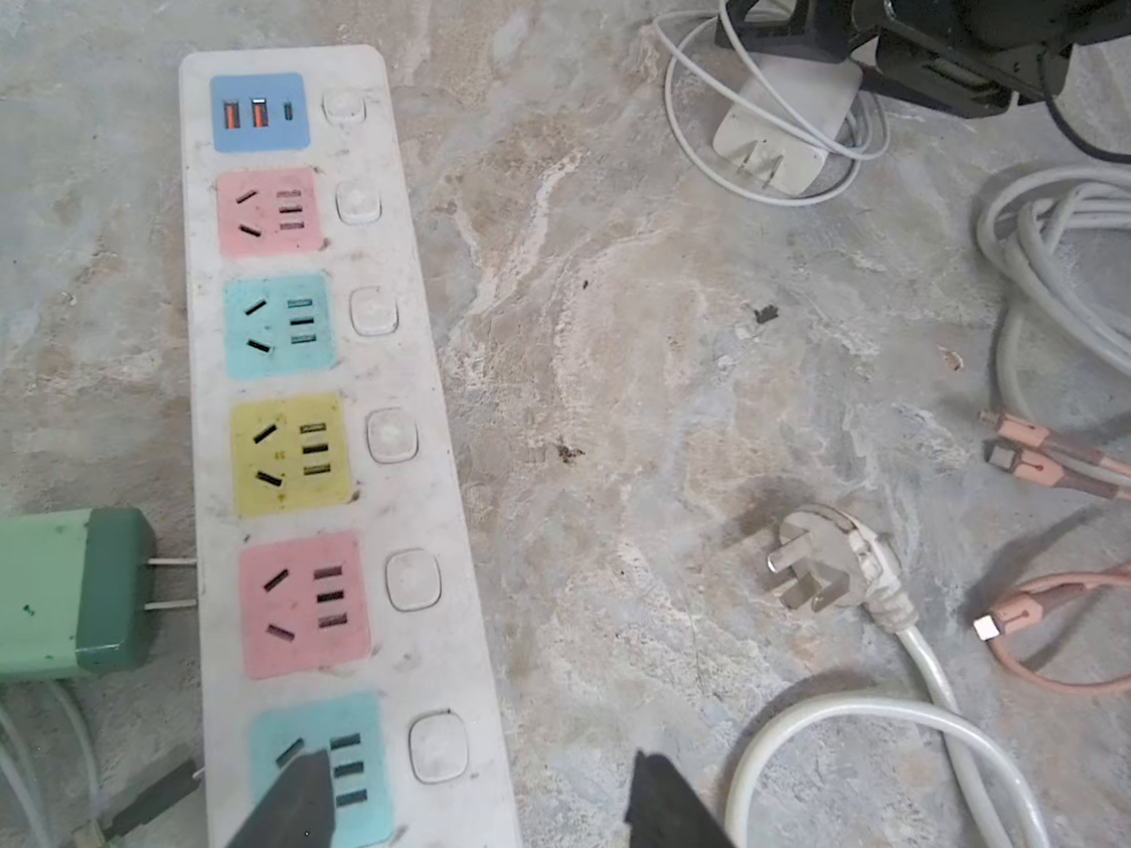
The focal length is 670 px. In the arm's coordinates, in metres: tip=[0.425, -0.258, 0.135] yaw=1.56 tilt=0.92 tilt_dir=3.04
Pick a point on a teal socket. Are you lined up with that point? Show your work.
Teal socket: at (363, 719)
Where the gripper would land if lowered straight down: (433, 771)
Gap right in the picture ≈ -0.019 m
Gap up in the picture ≈ 0.012 m
Picture right, in the arm's axes = (cos(yaw), sin(yaw)) = (cos(1.56), sin(1.56)) = (0.011, 1.000)
Picture up, in the arm's axes = (-sin(yaw), cos(yaw)) = (-1.000, 0.011)
Move = gap right × picture right + gap up × picture up = -0.019 × (0.011, 1.000) + 0.012 × (-1.000, 0.011) = (-0.012, -0.019) m
Goal = tip + move = (0.425, -0.258) + (-0.012, -0.019) = (0.413, -0.277) m
Distance to move = √((-0.012)² + (-0.019)²) = 0.022 m
Lined up (within 0.02 m)? 0.022 ≥ 0.02, so no
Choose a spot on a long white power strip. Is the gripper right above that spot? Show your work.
Long white power strip: at (436, 491)
Where the gripper would land if lowered straight down: (433, 771)
Gap right in the picture ≈ -0.001 m
Gap up in the picture ≈ 0.071 m
Picture right, in the arm's axes = (cos(yaw), sin(yaw)) = (cos(1.56), sin(1.56)) = (0.011, 1.000)
Picture up, in the arm's axes = (-sin(yaw), cos(yaw)) = (-1.000, 0.011)
Move = gap right × picture right + gap up × picture up = -0.001 × (0.011, 1.000) + 0.071 × (-1.000, 0.011) = (-0.071, 0.000) m
Goal = tip + move = (0.425, -0.258) + (-0.071, 0.000) = (0.354, -0.258) m
Distance to move = √((-0.071)² + 0.000²) = 0.071 m
Lined up (within 0.02 m)? 0.071 ≥ 0.02, so no
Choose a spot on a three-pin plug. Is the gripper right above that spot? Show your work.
Three-pin plug: at (818, 564)
Where the gripper would land if lowered straight down: (433, 771)
Gap right in the picture ≈ 0.131 m
Gap up in the picture ≈ 0.055 m
Picture right, in the arm's axes = (cos(yaw), sin(yaw)) = (cos(1.56), sin(1.56)) = (0.011, 1.000)
Picture up, in the arm's axes = (-sin(yaw), cos(yaw)) = (-1.000, 0.011)
Move = gap right × picture right + gap up × picture up = 0.131 × (0.011, 1.000) + 0.055 × (-1.000, 0.011) = (-0.054, 0.132) m
Goal = tip + move = (0.425, -0.258) + (-0.054, 0.132) = (0.371, -0.126) m
Distance to move = √((-0.054)² + 0.132²) = 0.143 m
Lined up (within 0.02 m)? 0.143 ≥ 0.02, so no
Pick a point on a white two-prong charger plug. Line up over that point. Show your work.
White two-prong charger plug: at (786, 119)
Where the gripper would land if lowered straight down: (433, 771)
Gap right in the picture ≈ 0.147 m
Gap up in the picture ≈ 0.231 m
Picture right, in the arm's axes = (cos(yaw), sin(yaw)) = (cos(1.56), sin(1.56)) = (0.011, 1.000)
Picture up, in the arm's axes = (-sin(yaw), cos(yaw)) = (-1.000, 0.011)
Move = gap right × picture right + gap up × picture up = 0.147 × (0.011, 1.000) + 0.231 × (-1.000, 0.011) = (-0.229, 0.150) m
Goal = tip + move = (0.425, -0.258) + (-0.229, 0.150) = (0.196, -0.108) m
Distance to move = √((-0.229)² + 0.150²) = 0.274 m
Lined up already (within 0.02 m)? 0.274 ≥ 0.02, so no
